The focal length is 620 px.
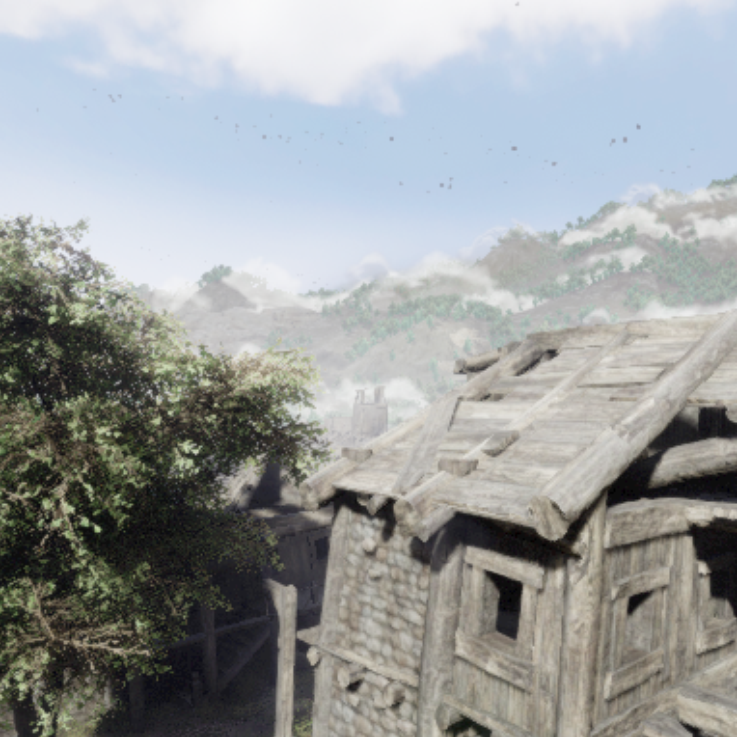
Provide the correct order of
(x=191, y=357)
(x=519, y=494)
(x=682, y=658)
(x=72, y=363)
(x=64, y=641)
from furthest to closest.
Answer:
(x=72, y=363) > (x=191, y=357) > (x=64, y=641) > (x=682, y=658) > (x=519, y=494)

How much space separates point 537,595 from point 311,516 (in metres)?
19.7

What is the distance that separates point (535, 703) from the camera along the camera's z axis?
23.8ft

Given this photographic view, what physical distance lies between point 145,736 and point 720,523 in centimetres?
1745

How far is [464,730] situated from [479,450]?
163 inches

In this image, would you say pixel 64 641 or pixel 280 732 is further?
pixel 280 732

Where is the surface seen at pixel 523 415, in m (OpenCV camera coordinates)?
(2.52, 0.79, 9.62)

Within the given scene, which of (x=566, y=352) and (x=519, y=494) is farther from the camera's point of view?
(x=566, y=352)

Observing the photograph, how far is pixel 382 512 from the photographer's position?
9.93 meters

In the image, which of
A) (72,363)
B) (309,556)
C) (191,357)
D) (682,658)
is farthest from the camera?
(309,556)

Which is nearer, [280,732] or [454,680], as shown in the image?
[454,680]

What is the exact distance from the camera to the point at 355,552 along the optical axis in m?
10.3

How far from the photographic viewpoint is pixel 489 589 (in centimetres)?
825

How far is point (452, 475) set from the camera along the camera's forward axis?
8.55 m

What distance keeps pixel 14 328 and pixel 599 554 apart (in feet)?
35.5

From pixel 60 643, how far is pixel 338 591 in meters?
4.35

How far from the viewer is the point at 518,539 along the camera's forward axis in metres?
7.83

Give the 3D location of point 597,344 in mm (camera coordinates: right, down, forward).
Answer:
(4551, -437, 11768)

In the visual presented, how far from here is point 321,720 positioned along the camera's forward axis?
33.6 ft

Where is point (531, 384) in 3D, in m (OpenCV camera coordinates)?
(3.07, 0.34, 11.16)

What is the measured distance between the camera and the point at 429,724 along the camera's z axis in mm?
8283

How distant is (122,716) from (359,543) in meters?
14.0

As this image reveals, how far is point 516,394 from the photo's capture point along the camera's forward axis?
11057 mm
